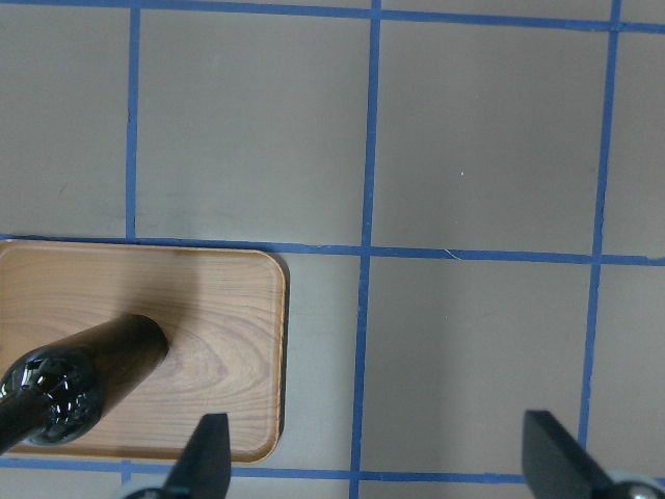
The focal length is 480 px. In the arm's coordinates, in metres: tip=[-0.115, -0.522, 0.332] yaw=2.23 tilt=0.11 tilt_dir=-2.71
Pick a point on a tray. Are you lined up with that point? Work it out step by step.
Tray: pixel (215, 300)
Where the gripper would land: (342, 302)
Gap right in the image ≈ -0.133 m
Gap up in the image ≈ 0.005 m
Image right, in the arm's axes = (cos(yaw), sin(yaw)) = (cos(2.23), sin(2.23)) = (-0.612, 0.790)
Image up, in the arm's axes = (-sin(yaw), cos(yaw)) = (-0.790, -0.612)
Move = gap right × image right + gap up × image up = -0.133 × (-0.612, 0.790) + 0.005 × (-0.790, -0.612) = (0.077, -0.108) m
Target = tip + move = (-0.115, -0.522) + (0.077, -0.108) = (-0.038, -0.630) m
Distance to move = √(0.077² + (-0.108)²) = 0.133 m
Lined up (within 0.02 m)? 0.133 ≥ 0.02, so no
